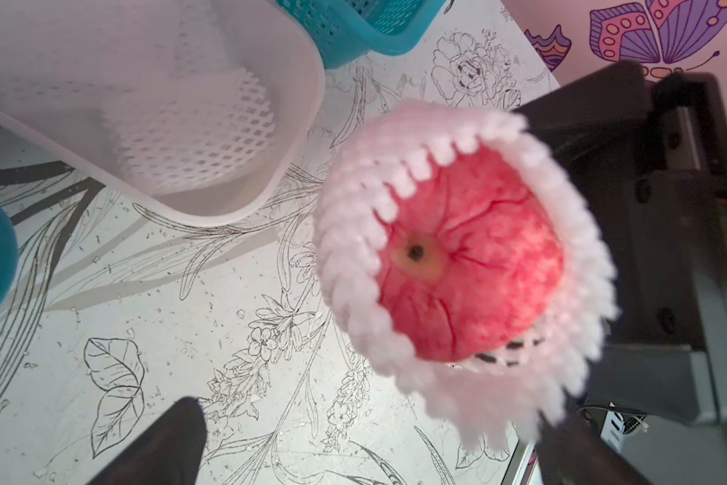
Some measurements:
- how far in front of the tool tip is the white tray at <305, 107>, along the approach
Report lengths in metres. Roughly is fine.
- 0.22 m
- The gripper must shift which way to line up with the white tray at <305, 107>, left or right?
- Left
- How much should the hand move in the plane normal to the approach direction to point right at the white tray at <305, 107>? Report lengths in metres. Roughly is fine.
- 0.05 m left and 0.02 m up
